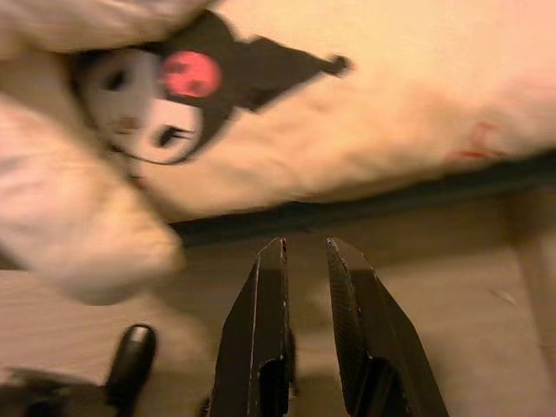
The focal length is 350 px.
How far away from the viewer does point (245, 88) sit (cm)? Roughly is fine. 29 centimetres
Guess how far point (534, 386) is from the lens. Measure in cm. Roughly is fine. 80 centimetres
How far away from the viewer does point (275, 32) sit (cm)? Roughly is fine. 30 centimetres
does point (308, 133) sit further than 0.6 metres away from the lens no
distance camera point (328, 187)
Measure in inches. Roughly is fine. 12 inches
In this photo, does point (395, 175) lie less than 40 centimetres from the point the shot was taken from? yes
